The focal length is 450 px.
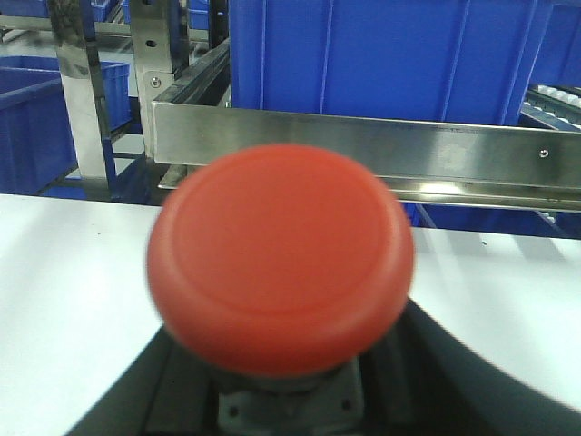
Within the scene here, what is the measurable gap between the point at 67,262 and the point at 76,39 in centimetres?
26.3

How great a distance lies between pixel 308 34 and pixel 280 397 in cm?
43.6

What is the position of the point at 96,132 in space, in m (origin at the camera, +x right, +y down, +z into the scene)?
(-0.257, -0.097, 0.603)

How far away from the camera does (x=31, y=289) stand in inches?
18.70

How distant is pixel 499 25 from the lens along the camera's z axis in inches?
18.13

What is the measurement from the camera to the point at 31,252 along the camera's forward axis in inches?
20.58

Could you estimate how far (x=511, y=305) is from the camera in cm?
50.9

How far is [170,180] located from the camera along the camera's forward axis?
54.2cm

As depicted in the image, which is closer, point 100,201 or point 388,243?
point 388,243

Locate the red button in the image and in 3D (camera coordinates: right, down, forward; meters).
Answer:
(280, 254), at (-0.002, 0.008, 0.073)

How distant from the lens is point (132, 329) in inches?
17.36

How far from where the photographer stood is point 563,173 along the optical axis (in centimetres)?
52.3

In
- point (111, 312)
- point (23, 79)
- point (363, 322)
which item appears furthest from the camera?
point (23, 79)

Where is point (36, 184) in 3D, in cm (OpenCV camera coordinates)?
(-41.2, -3.2, 73.9)

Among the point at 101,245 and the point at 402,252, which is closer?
the point at 402,252

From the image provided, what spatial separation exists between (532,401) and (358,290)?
3.1 centimetres

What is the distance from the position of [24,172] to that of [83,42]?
27.1 centimetres

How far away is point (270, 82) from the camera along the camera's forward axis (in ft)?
1.595
